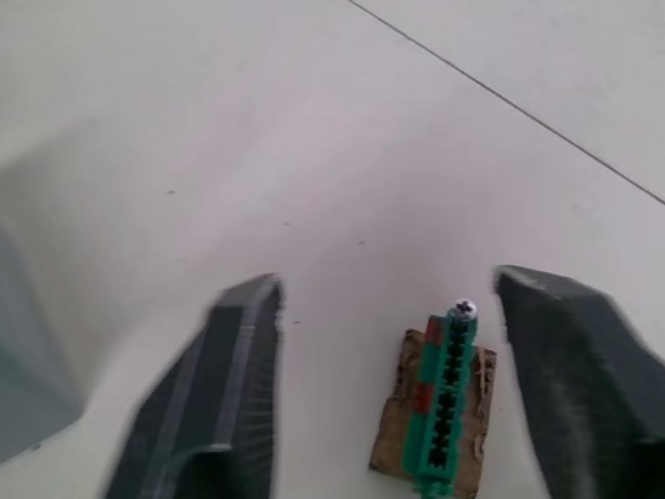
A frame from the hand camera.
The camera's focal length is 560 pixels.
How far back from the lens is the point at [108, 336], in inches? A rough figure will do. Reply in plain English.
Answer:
The point at [108, 336] sits 6 in from the camera.
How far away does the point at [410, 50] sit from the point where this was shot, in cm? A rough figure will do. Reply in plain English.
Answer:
The distance from the camera to the point at [410, 50] is 23 cm.
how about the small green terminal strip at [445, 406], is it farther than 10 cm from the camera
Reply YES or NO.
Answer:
YES
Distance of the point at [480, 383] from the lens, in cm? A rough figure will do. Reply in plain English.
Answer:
From the viewpoint of this photo, the point at [480, 383] is 14 cm away.
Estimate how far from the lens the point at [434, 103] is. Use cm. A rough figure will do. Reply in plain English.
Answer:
The point at [434, 103] appears at a camera distance of 22 cm.
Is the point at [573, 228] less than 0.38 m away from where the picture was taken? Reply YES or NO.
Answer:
YES
